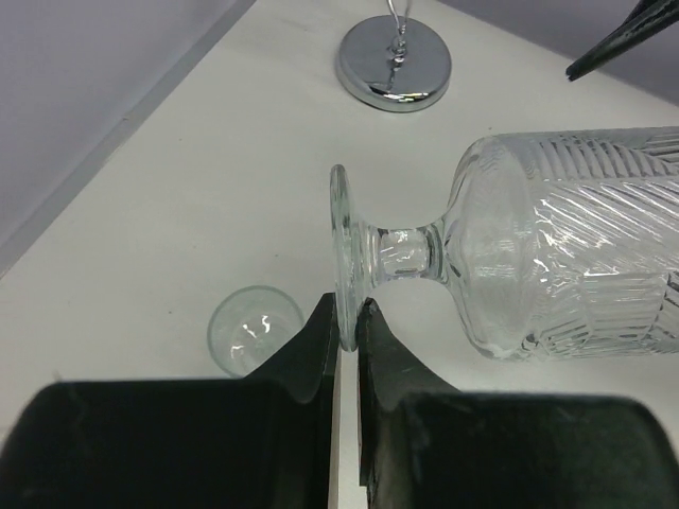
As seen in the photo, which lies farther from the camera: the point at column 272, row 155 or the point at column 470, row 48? the point at column 470, row 48
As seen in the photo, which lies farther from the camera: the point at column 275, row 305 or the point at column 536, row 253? the point at column 275, row 305
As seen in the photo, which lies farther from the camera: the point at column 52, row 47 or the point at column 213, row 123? the point at column 213, row 123
